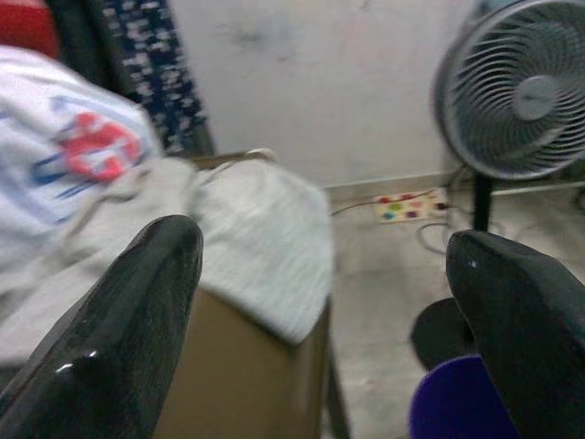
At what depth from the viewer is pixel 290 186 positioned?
0.412 metres

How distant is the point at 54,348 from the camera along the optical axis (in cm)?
5.7

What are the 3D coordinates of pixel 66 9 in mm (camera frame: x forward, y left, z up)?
(799, 465, 433)

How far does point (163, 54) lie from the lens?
1.093m

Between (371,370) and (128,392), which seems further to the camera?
(371,370)

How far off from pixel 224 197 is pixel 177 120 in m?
0.760

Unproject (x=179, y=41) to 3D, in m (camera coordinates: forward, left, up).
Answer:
(1.161, 0.340, 0.536)

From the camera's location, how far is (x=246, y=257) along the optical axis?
314mm

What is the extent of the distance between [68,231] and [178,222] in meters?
0.155

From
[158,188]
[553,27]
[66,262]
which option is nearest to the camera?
[66,262]

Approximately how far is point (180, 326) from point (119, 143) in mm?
328

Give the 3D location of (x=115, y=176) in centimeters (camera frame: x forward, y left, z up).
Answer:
(34.9, 15.8, 3.8)

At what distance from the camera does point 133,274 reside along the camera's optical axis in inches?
2.69

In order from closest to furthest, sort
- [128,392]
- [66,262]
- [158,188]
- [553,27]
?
1. [128,392]
2. [66,262]
3. [158,188]
4. [553,27]

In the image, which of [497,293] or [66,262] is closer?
[497,293]

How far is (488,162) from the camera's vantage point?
609 mm

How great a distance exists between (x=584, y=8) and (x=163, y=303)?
0.680 m

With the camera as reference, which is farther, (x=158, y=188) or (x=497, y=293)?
(x=158, y=188)

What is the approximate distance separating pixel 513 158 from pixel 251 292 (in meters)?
0.511

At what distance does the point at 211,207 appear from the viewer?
0.330 metres

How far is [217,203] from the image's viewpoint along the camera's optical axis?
334 mm

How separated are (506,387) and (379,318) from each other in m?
1.096

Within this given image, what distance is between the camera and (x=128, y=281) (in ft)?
0.218
